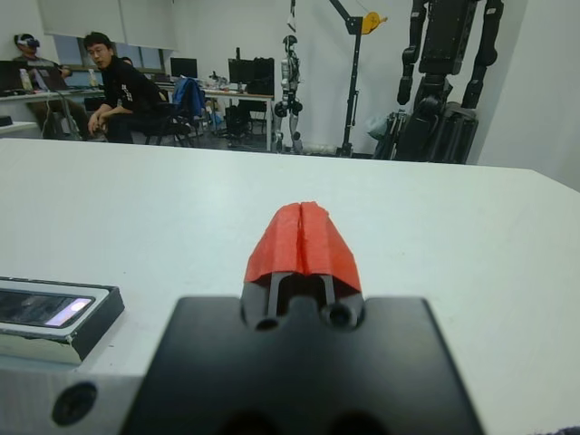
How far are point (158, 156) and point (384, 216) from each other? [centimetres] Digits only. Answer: 50.7
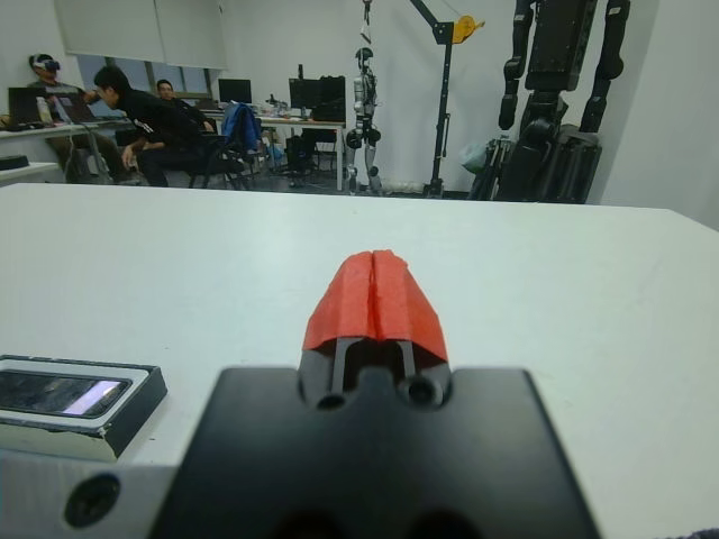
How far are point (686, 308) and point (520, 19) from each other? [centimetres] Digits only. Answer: 171.1
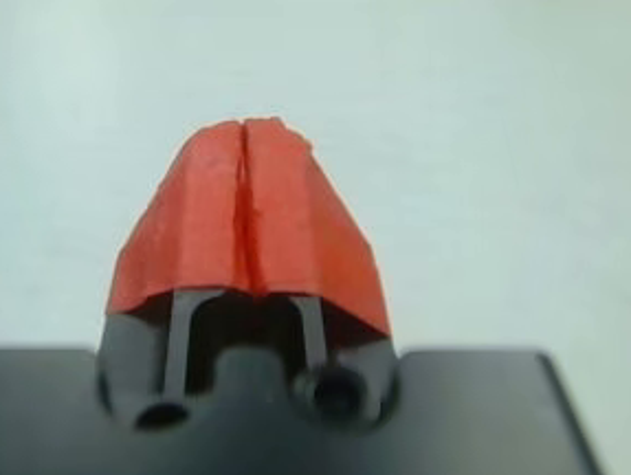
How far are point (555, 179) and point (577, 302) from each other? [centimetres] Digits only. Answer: 9.0
